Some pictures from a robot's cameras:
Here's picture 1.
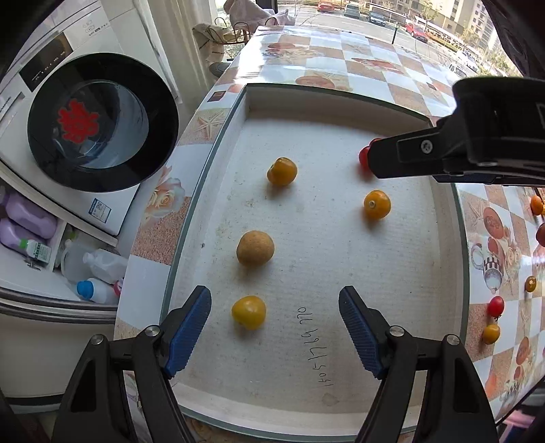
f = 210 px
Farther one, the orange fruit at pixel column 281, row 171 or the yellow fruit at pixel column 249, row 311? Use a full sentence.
Comparing the yellow fruit at pixel column 249, row 311 and the orange fruit at pixel column 281, row 171, the more distant object is the orange fruit.

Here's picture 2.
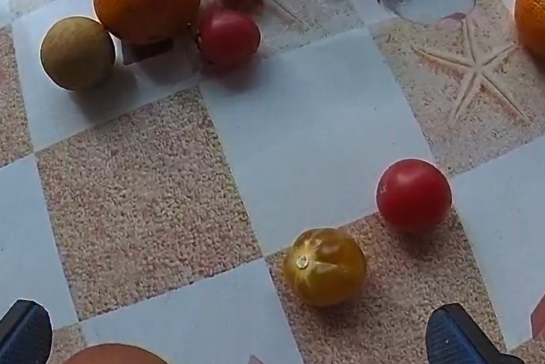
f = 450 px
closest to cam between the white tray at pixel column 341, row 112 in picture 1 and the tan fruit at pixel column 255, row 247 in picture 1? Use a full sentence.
Weighing the white tray at pixel column 341, row 112 in picture 1 against the tan fruit at pixel column 255, row 247 in picture 1 for camera distance, the nearer is the tan fruit.

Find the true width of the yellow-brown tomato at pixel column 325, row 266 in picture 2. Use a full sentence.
The estimated width of the yellow-brown tomato at pixel column 325, row 266 in picture 2 is 0.9 inches.

